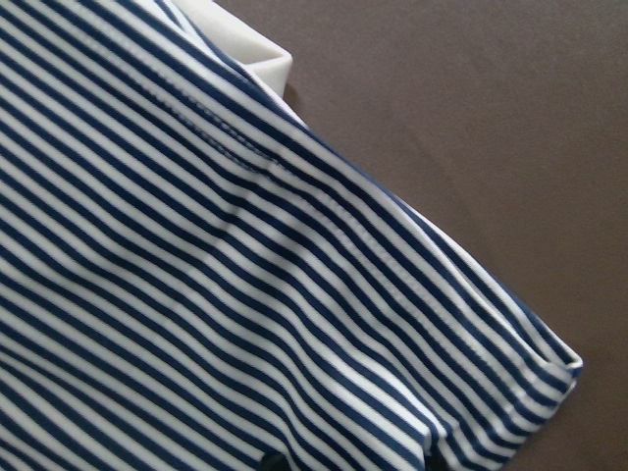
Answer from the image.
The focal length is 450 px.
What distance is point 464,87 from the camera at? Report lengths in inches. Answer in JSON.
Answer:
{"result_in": 6.3}
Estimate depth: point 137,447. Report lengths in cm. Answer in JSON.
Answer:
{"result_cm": 14.6}
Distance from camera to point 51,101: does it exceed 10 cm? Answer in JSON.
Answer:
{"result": true}
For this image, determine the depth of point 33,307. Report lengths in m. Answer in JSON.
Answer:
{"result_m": 0.146}
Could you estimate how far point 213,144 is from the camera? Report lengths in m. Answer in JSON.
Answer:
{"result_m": 0.145}
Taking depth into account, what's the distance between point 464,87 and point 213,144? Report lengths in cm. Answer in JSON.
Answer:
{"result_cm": 8.9}
